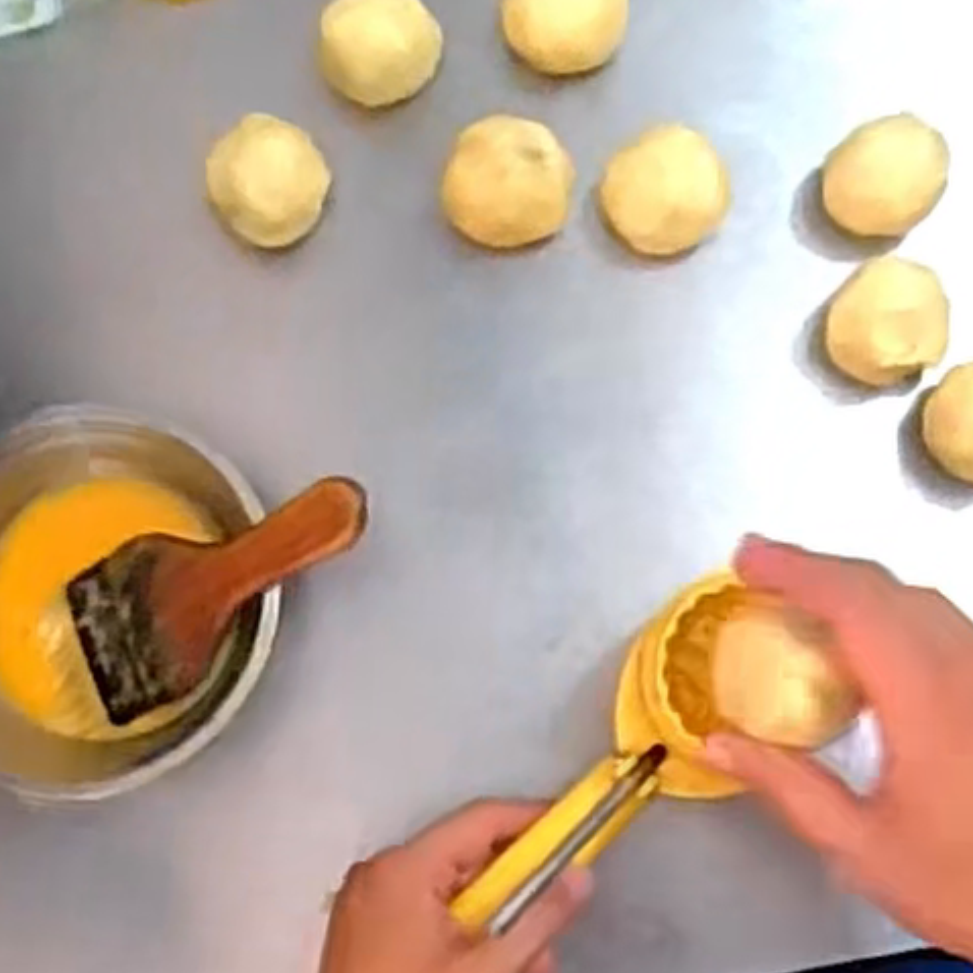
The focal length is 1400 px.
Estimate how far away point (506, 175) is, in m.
0.629
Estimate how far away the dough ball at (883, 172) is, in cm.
64.2
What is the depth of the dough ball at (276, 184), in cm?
66.0
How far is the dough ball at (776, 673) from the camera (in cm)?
47.5
